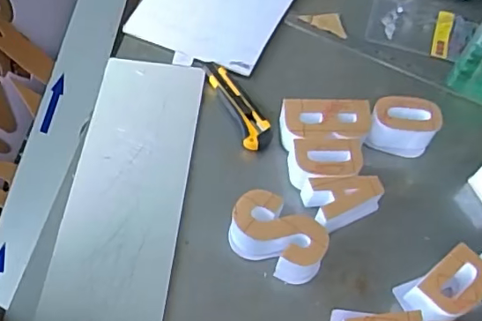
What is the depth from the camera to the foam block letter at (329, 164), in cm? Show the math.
Opposite edges: (287, 161), (363, 161)
Physical size across the line of sight ≈ 9.5 cm
Size in pixels = 363 − 287 = 76 px
Focal length ≈ 520 px
Distance = focal length × physical size / size in pixels = 520 × 9.5 / 76 = 65.0 cm
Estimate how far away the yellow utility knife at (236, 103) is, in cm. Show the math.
Opposite edges: (211, 62), (260, 151)
Physical size across the line of sight ≈ 13.5 cm
Size in pixels = √((260 − 211)² + (151 − 62)²) = 102 px
Distance = focal length × physical size / size in pixels = 520 × 13.5 / 102 = 68.8 cm
